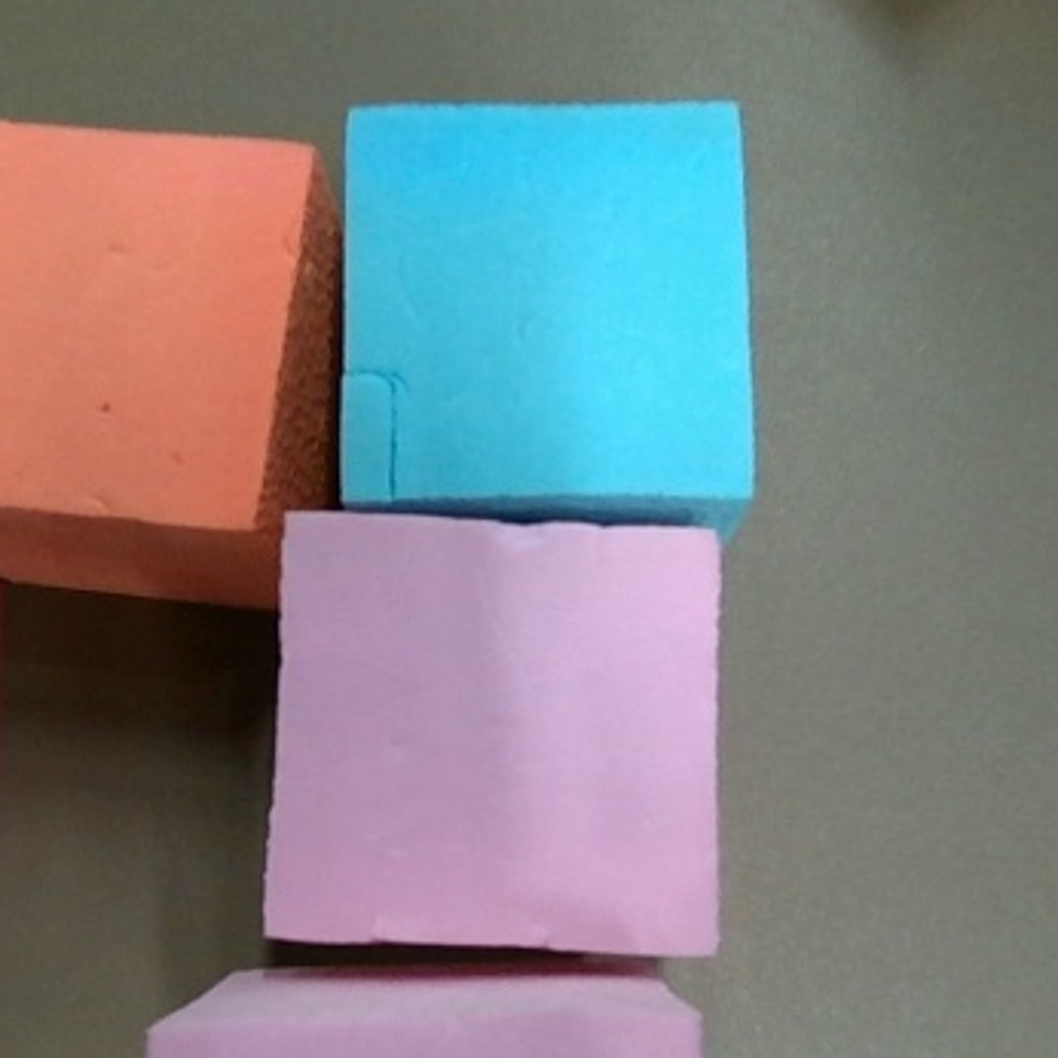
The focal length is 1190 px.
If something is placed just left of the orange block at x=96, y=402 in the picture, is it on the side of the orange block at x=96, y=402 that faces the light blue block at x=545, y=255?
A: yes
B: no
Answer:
B
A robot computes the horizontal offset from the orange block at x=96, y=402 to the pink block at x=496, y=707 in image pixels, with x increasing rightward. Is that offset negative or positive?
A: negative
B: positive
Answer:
B
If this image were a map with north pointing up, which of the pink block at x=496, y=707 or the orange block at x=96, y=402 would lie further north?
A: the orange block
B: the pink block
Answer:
A
